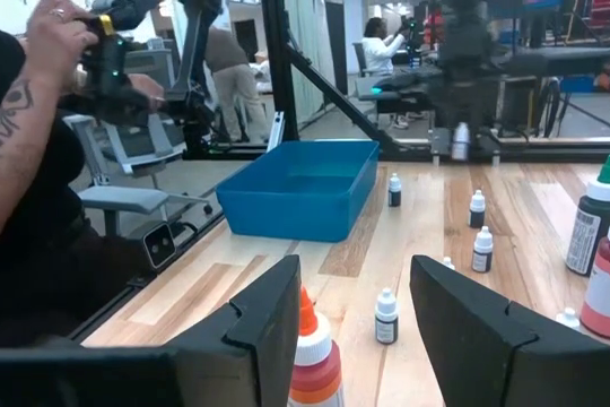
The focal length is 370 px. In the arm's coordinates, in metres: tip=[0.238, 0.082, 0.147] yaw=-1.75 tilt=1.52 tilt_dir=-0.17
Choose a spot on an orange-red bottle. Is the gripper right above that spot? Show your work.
Orange-red bottle: at (314, 356)
Going straight down, the gripper lands: below the picture
Error right in the picture ≈ -0.017 m
Error up in the picture ≈ 0.052 m
Picture right, in the arm's axes = (cos(yaw), sin(yaw)) = (cos(-1.75), sin(-1.75)) = (-0.178, -0.984)
Picture up, in the arm's axes = (-sin(yaw), cos(yaw)) = (0.984, -0.178)
Move = error right * picture right + error up * picture up = -0.017 * (-0.178, -0.984) + 0.052 * (0.984, -0.178) = (0.054, 0.007) m
New position = tip + move = (0.238, 0.082) + (0.054, 0.007) = (0.292, 0.089) m
Length of the move = sqrt(0.054^2 + 0.007^2) = 0.054 m
Lined up (within 0.02 m)? 0.054 >= 0.02, so no
